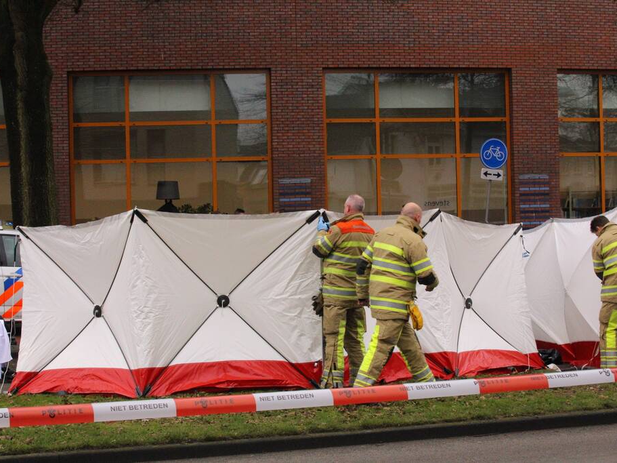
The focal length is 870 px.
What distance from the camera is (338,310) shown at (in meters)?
8.78

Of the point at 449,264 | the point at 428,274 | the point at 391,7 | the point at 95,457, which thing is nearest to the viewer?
the point at 95,457

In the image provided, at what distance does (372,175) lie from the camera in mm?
18490

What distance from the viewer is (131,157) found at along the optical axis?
18.1 meters

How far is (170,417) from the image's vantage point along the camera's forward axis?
22.4ft

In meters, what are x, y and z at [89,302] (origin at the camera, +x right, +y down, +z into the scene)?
(-2.39, 0.77, 9.45)

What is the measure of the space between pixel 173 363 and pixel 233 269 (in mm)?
1179

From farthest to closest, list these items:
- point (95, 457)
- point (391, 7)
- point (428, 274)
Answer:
point (391, 7) → point (428, 274) → point (95, 457)

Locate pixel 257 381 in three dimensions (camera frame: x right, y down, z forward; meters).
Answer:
(-0.54, 1.59, 9.17)

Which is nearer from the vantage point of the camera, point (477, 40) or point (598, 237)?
point (598, 237)

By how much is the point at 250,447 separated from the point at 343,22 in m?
12.4

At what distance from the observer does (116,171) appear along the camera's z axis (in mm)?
18109

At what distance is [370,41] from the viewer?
1797cm

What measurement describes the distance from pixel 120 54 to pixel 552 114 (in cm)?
918

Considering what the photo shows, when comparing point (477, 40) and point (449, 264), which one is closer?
point (449, 264)

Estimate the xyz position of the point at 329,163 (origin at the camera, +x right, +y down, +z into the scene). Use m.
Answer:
(0.44, -1.44, 18.24)

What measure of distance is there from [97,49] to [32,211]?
5696 millimetres

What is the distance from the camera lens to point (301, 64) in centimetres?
1780

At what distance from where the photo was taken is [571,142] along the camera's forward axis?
19.1 m

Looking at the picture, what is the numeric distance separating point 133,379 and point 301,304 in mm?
1943

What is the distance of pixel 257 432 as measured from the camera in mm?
7237

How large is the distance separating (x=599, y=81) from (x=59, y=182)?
11.9 meters
